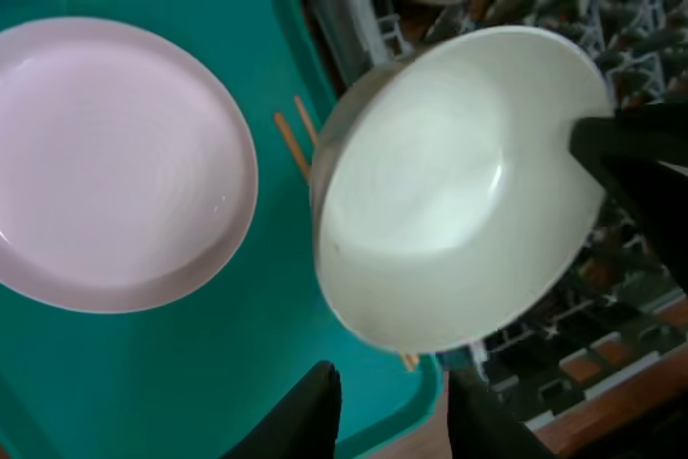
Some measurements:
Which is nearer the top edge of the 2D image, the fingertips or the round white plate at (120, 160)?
The round white plate at (120, 160)

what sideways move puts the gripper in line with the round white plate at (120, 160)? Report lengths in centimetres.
Left by 18.6 centimeters

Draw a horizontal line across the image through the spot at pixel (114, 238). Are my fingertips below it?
Yes

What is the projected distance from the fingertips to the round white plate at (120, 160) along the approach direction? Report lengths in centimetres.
20.3 centimeters

